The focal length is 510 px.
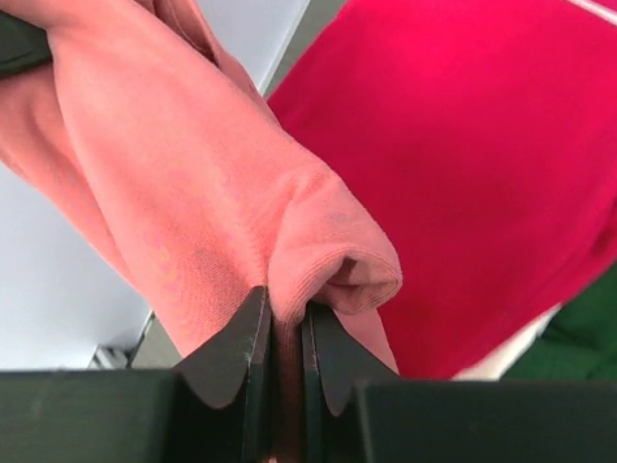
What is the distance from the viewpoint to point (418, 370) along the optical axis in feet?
0.84

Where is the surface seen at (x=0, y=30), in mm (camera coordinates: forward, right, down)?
(210, -129, -84)

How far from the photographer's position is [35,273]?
20.17 inches

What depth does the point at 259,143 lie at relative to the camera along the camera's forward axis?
0.16 metres

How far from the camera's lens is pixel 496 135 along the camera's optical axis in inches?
10.07

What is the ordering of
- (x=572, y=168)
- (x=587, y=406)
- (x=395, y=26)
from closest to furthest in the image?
(x=587, y=406) → (x=572, y=168) → (x=395, y=26)

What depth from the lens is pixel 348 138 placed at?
304mm

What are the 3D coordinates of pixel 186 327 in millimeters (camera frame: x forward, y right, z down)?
(150, -36, 28)

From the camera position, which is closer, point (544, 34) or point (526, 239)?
point (526, 239)

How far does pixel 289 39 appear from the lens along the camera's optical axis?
53.2cm

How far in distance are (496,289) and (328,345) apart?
0.17 m

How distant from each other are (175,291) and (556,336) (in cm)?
22.3

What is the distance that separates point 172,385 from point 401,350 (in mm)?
234

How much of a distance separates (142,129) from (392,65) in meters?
0.17

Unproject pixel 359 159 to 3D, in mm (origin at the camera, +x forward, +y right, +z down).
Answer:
(296, 30, -42)

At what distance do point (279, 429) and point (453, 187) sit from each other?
0.18 meters

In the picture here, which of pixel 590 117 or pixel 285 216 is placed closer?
pixel 285 216

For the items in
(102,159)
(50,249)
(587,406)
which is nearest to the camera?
(587,406)

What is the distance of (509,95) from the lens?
258 millimetres

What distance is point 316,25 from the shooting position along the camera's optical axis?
49.1 centimetres

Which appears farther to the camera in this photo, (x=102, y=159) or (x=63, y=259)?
(x=63, y=259)

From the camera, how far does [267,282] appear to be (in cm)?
13.7

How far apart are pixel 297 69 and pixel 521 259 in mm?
185
